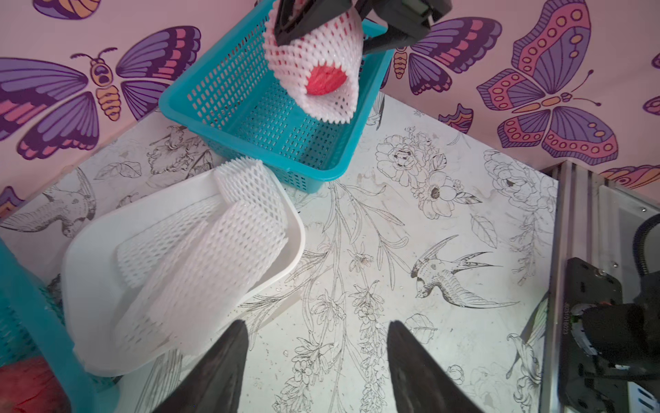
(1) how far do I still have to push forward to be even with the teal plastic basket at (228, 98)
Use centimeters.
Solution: 36.9 centimeters
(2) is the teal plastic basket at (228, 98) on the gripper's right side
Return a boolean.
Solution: false
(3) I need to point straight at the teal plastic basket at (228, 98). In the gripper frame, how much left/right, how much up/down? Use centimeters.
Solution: left 15.6 centimeters / up 5.8 centimeters
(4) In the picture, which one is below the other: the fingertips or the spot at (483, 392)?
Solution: the spot at (483, 392)
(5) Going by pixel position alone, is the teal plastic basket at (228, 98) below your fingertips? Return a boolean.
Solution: false
